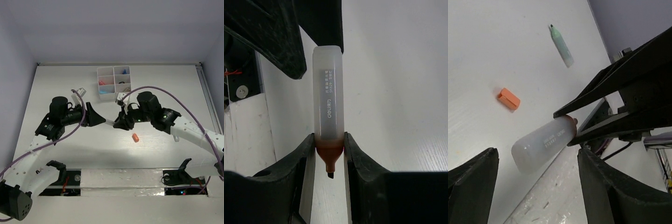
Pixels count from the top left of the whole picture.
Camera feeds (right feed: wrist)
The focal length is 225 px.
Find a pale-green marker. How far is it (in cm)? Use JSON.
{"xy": [561, 45], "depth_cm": 52.7}
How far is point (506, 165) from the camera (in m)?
0.384
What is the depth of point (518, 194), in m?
0.394
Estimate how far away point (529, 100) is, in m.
0.440
